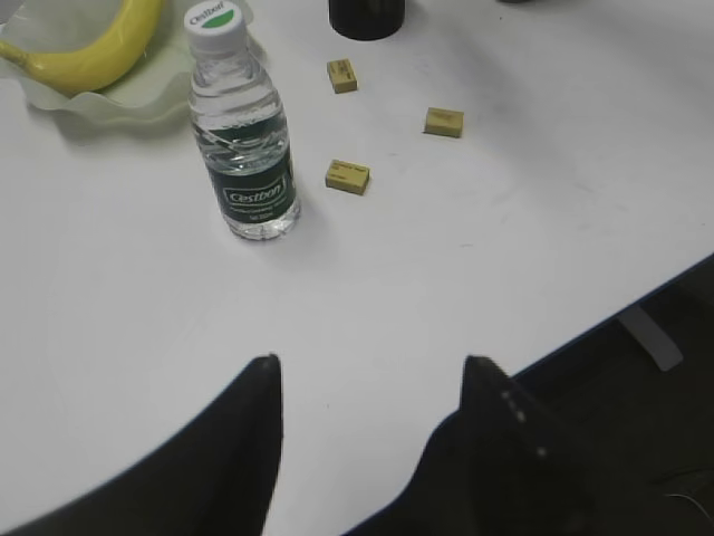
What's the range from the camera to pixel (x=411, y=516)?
12.2 inches.
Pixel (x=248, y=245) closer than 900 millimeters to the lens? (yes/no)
Yes.
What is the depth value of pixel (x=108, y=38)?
19.5 inches.
